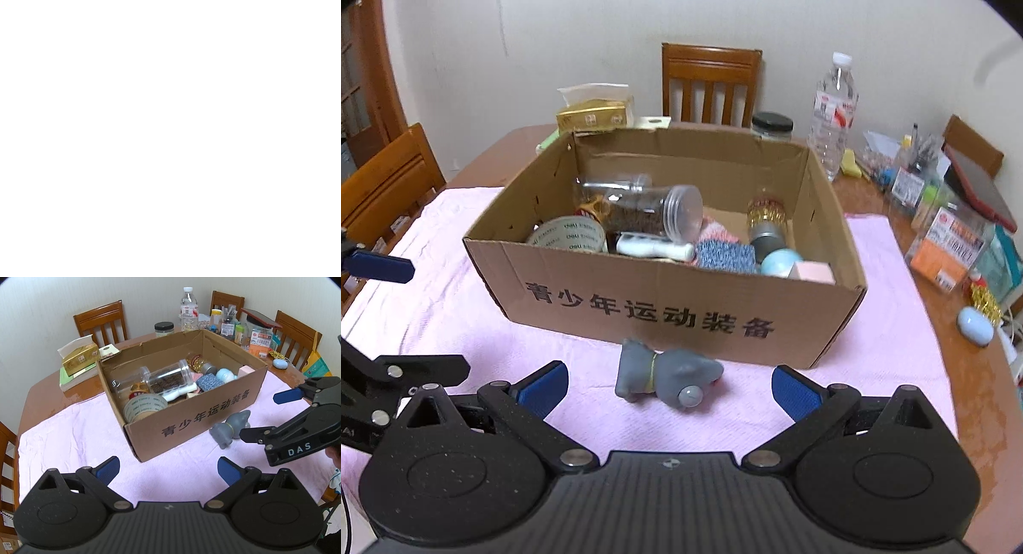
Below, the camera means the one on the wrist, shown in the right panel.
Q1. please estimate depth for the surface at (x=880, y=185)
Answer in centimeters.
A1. around 47.4 centimeters

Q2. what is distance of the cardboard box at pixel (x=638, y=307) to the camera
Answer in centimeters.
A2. around 22.3 centimeters

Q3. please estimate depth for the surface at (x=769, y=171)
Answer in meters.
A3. around 0.343 meters

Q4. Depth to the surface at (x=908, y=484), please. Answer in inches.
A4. around 1.6 inches

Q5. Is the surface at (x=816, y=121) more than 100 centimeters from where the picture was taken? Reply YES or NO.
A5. NO

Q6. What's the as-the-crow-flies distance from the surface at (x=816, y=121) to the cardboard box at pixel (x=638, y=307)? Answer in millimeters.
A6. around 411 millimeters

